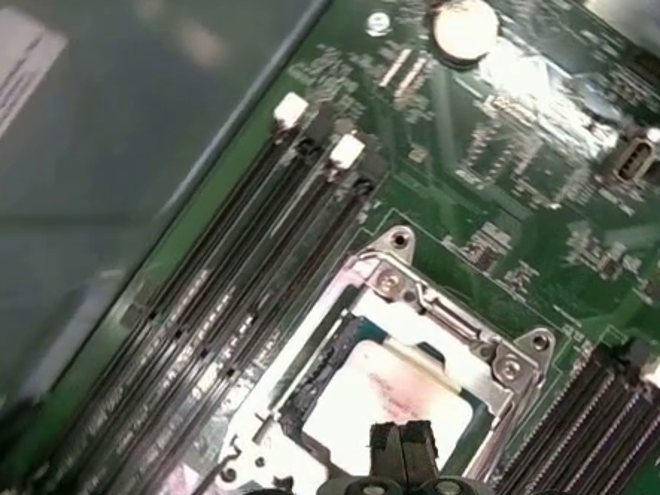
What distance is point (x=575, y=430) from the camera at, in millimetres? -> 189 mm
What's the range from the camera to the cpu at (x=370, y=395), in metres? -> 0.186 m
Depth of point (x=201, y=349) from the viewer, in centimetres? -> 19.6 cm
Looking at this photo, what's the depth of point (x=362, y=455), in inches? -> 7.4 in
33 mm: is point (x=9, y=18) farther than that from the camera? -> yes
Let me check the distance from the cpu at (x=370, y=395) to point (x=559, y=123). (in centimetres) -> 10.6 cm
